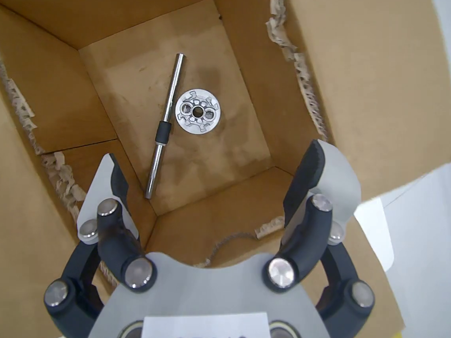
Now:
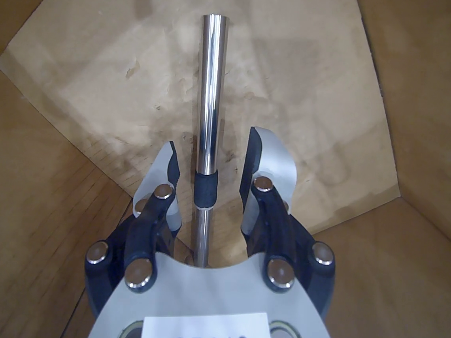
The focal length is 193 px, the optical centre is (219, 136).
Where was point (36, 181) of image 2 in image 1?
[83, 96]
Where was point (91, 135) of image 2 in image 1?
[111, 93]
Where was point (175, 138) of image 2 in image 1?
[154, 103]
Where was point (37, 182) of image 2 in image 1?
[84, 96]
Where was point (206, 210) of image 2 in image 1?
[161, 145]
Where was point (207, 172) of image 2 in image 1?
[166, 120]
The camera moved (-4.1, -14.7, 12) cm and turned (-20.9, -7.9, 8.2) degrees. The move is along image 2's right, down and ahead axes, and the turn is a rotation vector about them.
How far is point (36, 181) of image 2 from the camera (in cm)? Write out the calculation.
Match in image 1: (83, 96)
Lens distortion: too large to triangulate
Depth by eye ≈ 11.7 cm
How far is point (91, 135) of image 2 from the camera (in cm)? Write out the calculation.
Match in image 1: (111, 93)
Lens distortion: small
Corrected for the turn = (111, 93) rotated by (20.9, 7.9, -8.2) degrees = (121, 32)
Shift in y = 32 - 135 = -103 px
Pixels from centre = 32 - 136 = -104 px
Depth = (focal length · move down - pixels from centre · move ahead) / shift = (193 · (-14.7) - (-104) · 12) / (-103) = (-2837.1 - (-1248)) / (-103) = -1589.1 / (-103) = 15.4 cm
